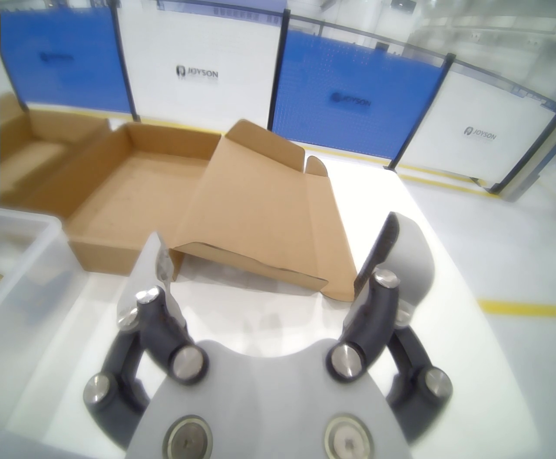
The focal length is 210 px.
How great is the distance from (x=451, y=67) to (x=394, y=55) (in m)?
0.57

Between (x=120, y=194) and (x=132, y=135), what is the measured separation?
0.549 feet

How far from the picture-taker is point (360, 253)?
1.185ft

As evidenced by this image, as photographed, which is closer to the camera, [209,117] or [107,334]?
[107,334]

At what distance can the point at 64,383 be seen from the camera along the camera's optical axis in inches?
7.43

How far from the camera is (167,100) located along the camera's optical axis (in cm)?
213.5

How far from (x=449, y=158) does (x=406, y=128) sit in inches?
29.20

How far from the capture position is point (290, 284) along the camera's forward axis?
0.984 feet

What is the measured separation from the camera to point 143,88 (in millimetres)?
2066

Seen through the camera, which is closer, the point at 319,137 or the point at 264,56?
the point at 264,56

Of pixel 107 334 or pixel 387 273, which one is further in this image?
pixel 107 334

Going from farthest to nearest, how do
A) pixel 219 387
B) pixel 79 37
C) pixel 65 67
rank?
1. pixel 65 67
2. pixel 79 37
3. pixel 219 387

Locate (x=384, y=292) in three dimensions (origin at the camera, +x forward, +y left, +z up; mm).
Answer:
(69, -38, -24)

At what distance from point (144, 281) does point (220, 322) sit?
190 mm

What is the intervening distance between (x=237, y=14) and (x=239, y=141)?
6.379ft

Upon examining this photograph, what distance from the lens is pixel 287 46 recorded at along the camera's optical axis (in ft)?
5.73

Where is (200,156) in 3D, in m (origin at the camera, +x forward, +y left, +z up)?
(0.488, 0.166, 0.153)

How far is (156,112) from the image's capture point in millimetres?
2234

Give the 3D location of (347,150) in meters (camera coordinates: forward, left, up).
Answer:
(2.372, -0.869, 0.823)

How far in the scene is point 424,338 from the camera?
0.887ft

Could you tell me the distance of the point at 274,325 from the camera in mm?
258

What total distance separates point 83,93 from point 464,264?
4.00 meters

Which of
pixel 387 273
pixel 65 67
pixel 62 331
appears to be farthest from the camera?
pixel 65 67
